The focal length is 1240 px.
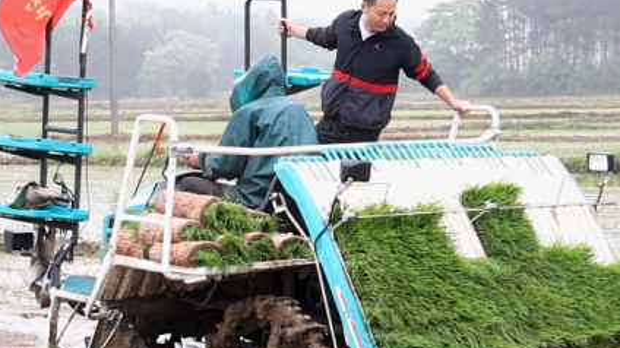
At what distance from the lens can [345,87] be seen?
7.44 meters

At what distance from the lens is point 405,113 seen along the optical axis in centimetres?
4678

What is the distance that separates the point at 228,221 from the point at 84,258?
6184 millimetres

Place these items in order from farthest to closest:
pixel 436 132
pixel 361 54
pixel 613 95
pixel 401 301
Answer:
1. pixel 613 95
2. pixel 436 132
3. pixel 361 54
4. pixel 401 301

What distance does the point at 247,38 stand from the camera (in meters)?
7.85

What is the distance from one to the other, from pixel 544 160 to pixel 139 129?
2.51 meters

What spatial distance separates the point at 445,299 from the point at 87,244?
7.49 metres

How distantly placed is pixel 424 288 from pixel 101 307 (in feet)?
8.62

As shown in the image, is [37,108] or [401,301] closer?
[401,301]

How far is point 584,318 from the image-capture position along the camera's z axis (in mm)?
6492

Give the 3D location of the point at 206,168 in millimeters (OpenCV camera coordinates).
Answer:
(-580, -29, 6967)

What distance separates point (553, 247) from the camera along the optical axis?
6.75 metres

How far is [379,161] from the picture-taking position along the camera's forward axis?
6.69 meters

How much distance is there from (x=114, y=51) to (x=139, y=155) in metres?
10.3

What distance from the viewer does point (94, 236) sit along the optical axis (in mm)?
14410

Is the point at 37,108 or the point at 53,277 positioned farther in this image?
the point at 37,108

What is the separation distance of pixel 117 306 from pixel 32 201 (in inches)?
34.8

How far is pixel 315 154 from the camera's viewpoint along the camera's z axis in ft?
22.7

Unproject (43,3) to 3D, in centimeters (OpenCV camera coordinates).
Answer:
(-166, -106, 769)

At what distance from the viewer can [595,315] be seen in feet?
21.4

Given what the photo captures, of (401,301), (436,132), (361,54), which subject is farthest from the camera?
(436,132)

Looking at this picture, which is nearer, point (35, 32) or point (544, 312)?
point (544, 312)

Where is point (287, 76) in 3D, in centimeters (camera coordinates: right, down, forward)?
(-15, -65, 832)
